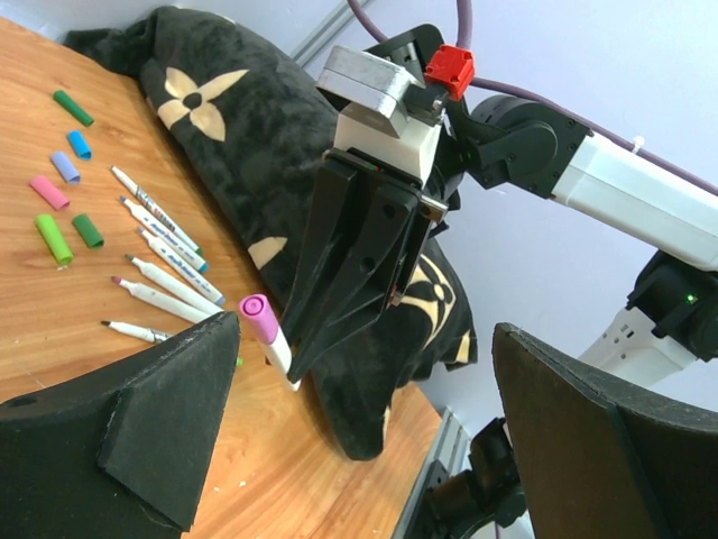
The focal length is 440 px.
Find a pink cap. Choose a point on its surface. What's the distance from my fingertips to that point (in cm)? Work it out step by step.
Where the fingertips would meet: at (363, 328), depth ~ 14.9 cm
Pink cap: at (40, 184), depth ~ 36.2 cm
Forward = object depth - fingertip depth = 36.2 - 14.9 = 21.3 cm
Right of the fingertips ~ -27.1 cm
Down from the fingertips ~ -9.3 cm
Distance = sqrt(forward**2 + right**2 + down**2) = sqrt(21.3**2 + (-27.1)**2 + (-9.3)**2) = 35.7 cm
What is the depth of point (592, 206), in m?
0.34
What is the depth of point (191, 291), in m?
0.43
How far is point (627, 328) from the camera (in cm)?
42.7
